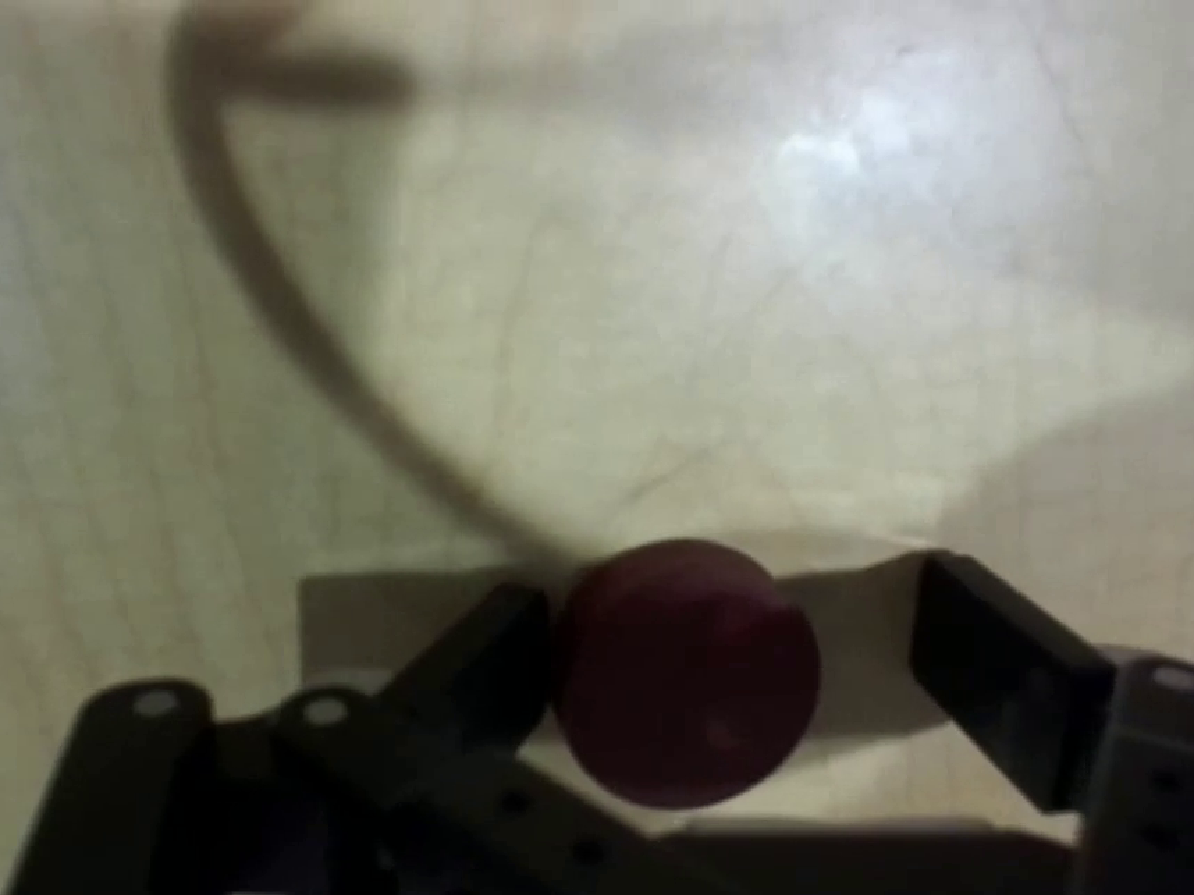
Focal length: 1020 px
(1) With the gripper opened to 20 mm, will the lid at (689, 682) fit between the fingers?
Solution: Nope.
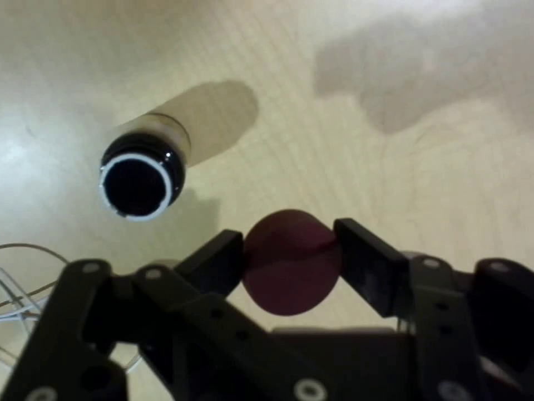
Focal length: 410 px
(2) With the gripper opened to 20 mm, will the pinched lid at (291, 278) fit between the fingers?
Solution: Nope.
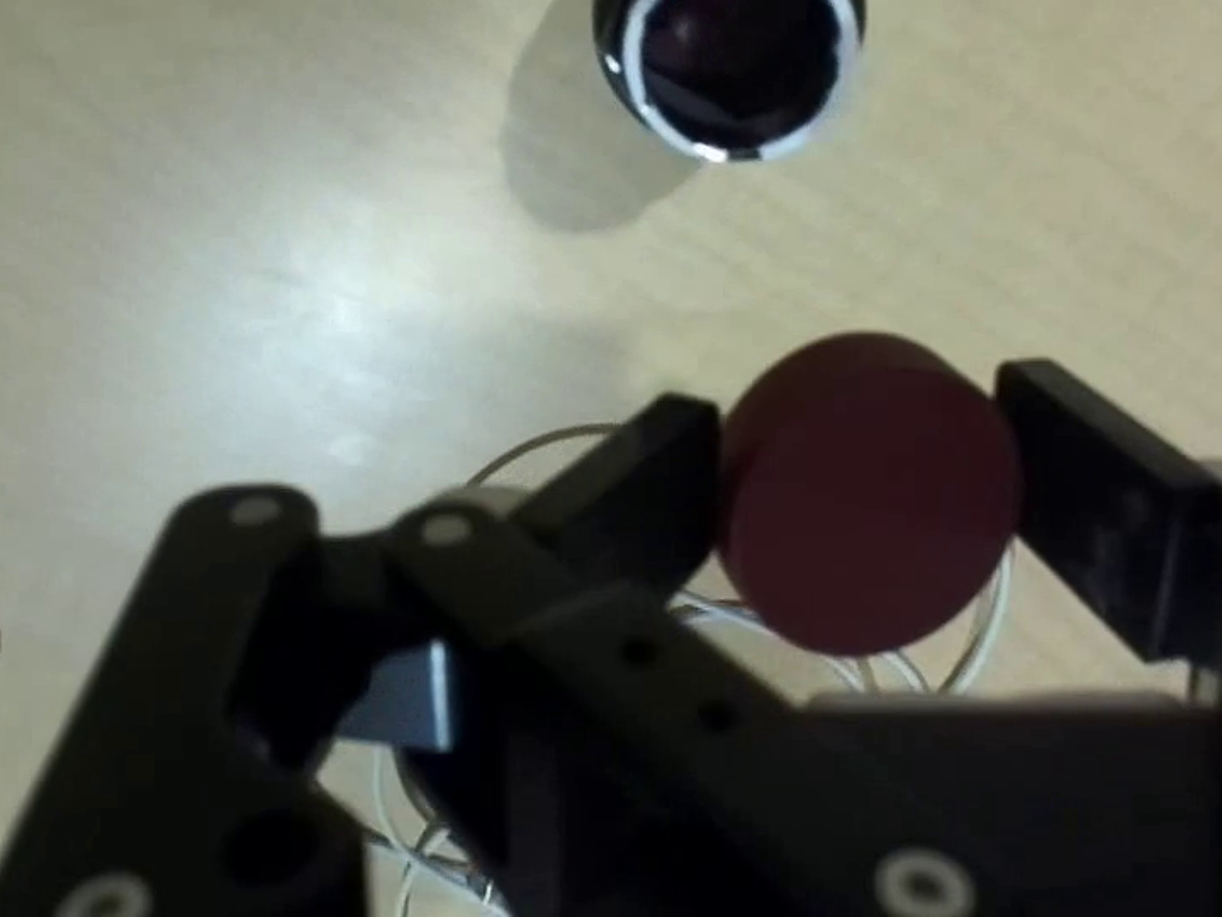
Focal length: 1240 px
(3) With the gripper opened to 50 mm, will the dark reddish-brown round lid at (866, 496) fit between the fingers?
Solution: Yep.
